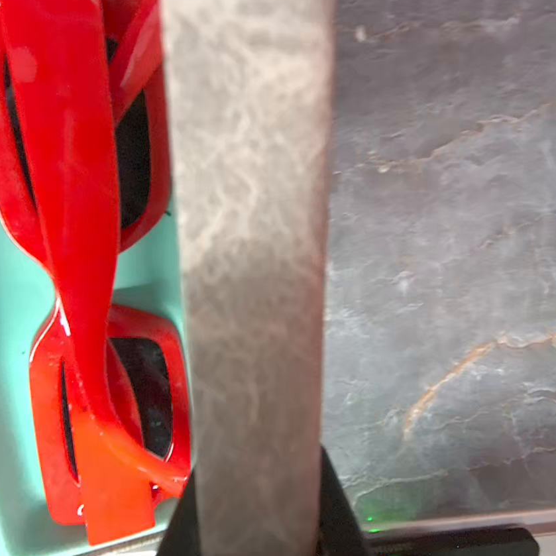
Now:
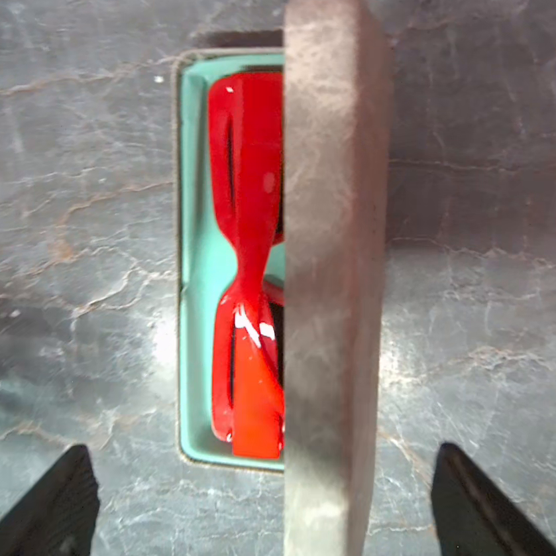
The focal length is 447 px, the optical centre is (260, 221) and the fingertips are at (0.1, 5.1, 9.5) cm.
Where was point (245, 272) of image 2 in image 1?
[67, 297]
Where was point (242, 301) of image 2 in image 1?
[68, 341]
